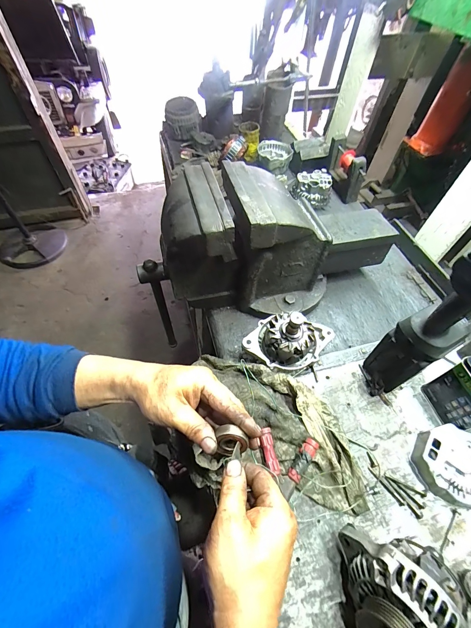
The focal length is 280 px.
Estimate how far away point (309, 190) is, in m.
0.853
